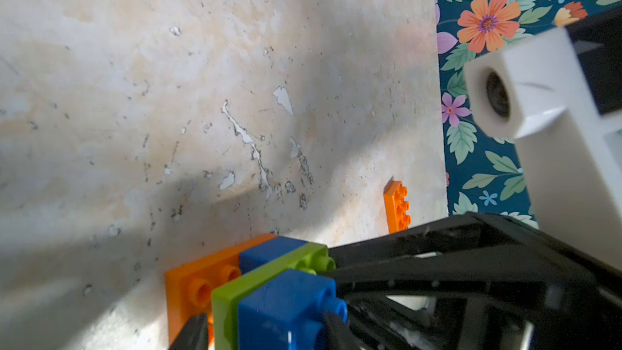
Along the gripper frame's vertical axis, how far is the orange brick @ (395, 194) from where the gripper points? down 76 mm
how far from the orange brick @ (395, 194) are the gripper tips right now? 244 mm
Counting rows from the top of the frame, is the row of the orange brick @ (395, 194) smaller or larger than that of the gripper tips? smaller
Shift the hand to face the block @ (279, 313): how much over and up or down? right 3 mm, then up 16 mm
